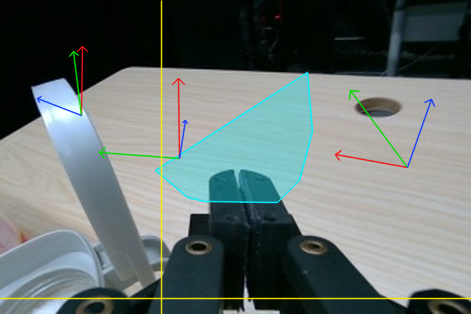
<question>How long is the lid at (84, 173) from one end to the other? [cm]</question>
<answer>7 cm</answer>
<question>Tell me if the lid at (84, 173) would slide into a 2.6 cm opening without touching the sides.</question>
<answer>Yes</answer>
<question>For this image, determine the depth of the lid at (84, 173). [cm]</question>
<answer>9 cm</answer>
